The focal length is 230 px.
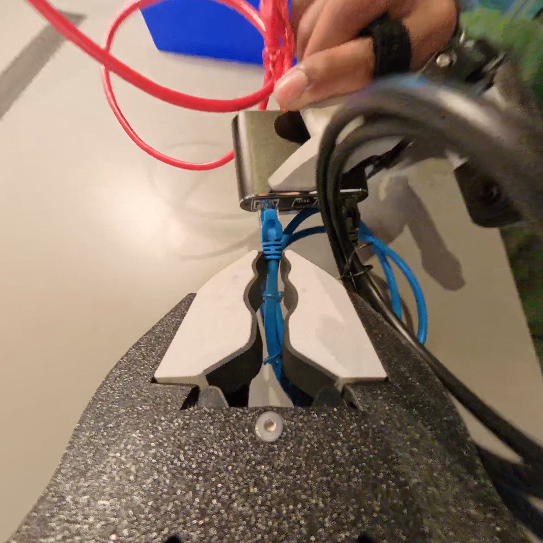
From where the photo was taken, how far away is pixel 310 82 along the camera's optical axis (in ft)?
0.343

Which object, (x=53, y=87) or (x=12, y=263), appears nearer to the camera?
(x=12, y=263)

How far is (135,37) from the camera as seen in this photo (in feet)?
1.128

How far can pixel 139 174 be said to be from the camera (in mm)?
247

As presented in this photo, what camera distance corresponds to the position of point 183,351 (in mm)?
70

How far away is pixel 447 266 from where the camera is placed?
219 millimetres

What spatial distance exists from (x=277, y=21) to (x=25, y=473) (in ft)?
1.057

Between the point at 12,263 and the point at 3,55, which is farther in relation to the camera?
the point at 3,55

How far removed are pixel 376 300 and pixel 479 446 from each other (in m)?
0.139

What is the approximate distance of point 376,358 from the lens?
6.8cm

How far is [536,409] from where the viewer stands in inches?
6.90

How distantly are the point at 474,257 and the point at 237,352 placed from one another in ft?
0.864

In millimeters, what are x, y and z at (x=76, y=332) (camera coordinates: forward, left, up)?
(183, 157, -49)

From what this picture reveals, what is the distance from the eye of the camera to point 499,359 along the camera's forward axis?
0.189 m

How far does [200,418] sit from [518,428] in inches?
9.76

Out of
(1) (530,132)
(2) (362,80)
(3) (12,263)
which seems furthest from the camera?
(3) (12,263)

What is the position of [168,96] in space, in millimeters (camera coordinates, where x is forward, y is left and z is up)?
(115, 52, 88)

